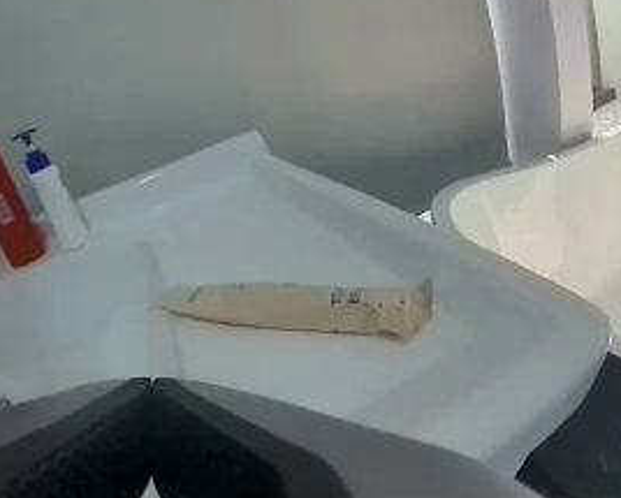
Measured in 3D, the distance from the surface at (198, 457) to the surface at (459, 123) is 1007mm.
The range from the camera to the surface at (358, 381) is 221mm.
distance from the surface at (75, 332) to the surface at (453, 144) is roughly 949mm
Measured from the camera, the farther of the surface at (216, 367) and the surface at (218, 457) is the surface at (216, 367).
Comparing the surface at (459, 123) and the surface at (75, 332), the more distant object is the surface at (459, 123).
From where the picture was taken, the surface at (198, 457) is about 86mm away.
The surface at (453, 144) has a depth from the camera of 935mm.
